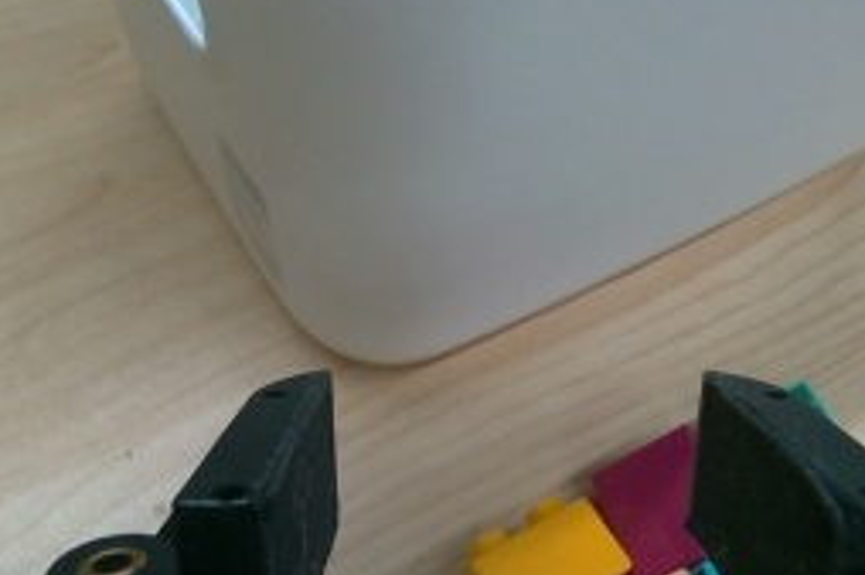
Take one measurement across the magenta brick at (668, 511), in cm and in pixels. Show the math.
True size ≈ 3.0 cm
Edges: (638, 451), (695, 563)
Size in the image = √((695 − 638)² + (563 − 451)²) = 126 px
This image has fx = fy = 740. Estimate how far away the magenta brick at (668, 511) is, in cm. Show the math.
Depth = focal length × true size / size in the image = 740 × 3.0 / 126 = 17.6 cm
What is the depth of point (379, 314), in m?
0.182
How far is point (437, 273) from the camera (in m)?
0.171
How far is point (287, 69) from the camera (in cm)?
12.1
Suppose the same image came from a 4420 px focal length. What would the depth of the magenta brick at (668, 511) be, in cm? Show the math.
Depth = focal length × true size / size in the image = 4420 × 3.0 / 126 = 105.2 cm
